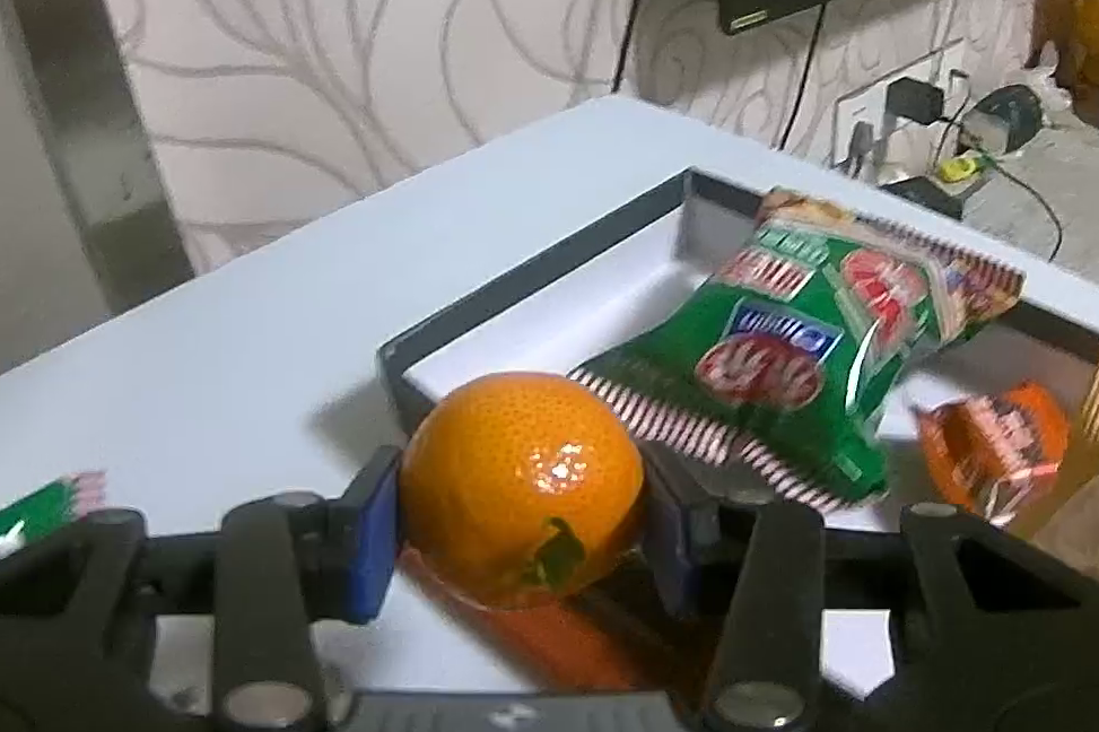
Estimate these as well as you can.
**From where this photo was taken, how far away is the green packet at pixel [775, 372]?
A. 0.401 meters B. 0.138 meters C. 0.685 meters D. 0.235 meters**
D. 0.235 meters

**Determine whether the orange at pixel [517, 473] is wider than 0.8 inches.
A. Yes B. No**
A. Yes

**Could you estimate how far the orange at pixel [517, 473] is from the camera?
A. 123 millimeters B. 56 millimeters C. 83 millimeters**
A. 123 millimeters

